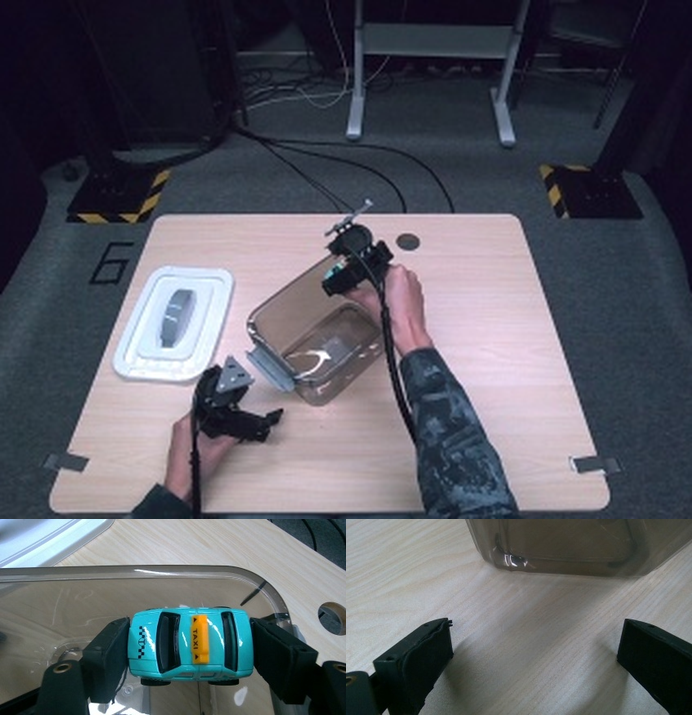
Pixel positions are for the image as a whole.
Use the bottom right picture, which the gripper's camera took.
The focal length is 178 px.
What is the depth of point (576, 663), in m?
0.097
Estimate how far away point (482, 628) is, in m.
0.106
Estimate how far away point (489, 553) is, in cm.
13.0
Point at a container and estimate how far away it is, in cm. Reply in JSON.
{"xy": [574, 547], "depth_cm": 13.5}
